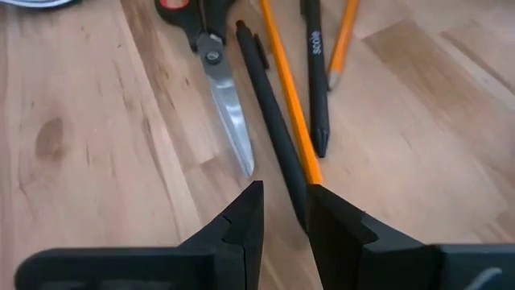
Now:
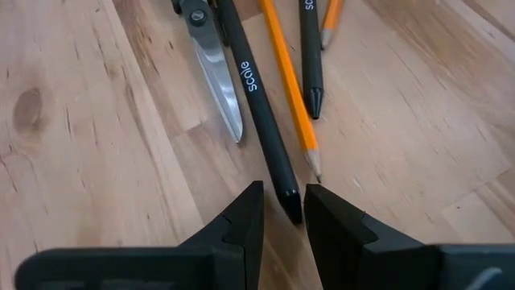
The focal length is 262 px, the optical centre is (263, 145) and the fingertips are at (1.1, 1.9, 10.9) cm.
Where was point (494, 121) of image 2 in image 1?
[491, 164]
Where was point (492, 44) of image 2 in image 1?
[487, 89]
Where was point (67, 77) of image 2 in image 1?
[88, 108]
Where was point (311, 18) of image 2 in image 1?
[318, 60]
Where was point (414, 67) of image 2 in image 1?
[414, 109]
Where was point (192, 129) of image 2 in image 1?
[206, 162]
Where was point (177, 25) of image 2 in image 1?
[193, 63]
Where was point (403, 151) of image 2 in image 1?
[406, 192]
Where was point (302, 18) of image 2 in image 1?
[310, 61]
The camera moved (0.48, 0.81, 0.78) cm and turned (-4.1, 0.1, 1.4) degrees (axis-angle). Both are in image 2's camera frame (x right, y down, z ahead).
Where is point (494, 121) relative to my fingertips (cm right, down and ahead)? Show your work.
In image 1: (491, 164)
Lens distortion: small
Without the rotation = (491, 164) rotated by (4.1, -0.1, -1.4) degrees = (490, 140)
Disparity in y = 140 - 121 = 19 px
Pixels from centre = 140 - 145 = -5 px
Depth = (focal length · move down - pixels from centre · move ahead) / disparity = (262 · 0.81 - (-5) · 0.78) / 19 = (212.22 - (-3.9)) / 19 = 216.12 / 19 = 11.4 cm
Right of the camera ≈ 10.2 cm
Down from the camera ≈ -1.1 cm
From the fingertips = (right, down, depth) - fingertips = (10.2, -1.1, 11.4) - (1.1, 1.9, 10.9) = (9.1, -3.0, 0.5) cm
Would closing now pinch that exact spot? no
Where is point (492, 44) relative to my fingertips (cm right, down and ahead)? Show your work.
In image 1: (487, 89)
Lens distortion: small
Without the rotation = (487, 89) rotated by (4.1, -0.1, -1.4) degrees = (489, 64)
Disparity in y = 64 - 44 = 20 px
Pixels from centre = 64 - 145 = -81 px
Depth = (focal length · move down - pixels from centre · move ahead) / disparity = (262 · 0.81 - (-81) · 0.78) / 20 = (212.22 - (-63.18)) / 20 = 275.4 / 20 = 13.8 cm
Right of the camera ≈ 12.2 cm
Down from the camera ≈ -5.4 cm
From the fingertips = (right, down, depth) - fingertips = (12.2, -5.4, 13.8) - (1.1, 1.9, 10.9) = (11.1, -7.3, 2.9) cm
Would closing now pinch that exact spot? no
